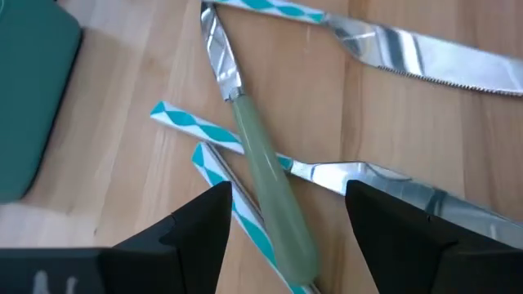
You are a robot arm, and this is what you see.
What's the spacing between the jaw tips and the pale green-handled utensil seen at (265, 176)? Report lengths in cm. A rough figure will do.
2 cm
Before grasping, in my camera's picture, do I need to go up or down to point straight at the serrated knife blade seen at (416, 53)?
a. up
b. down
a.
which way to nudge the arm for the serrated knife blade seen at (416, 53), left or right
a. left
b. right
b.
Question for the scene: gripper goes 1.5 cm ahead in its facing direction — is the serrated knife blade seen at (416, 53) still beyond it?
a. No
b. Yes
b.
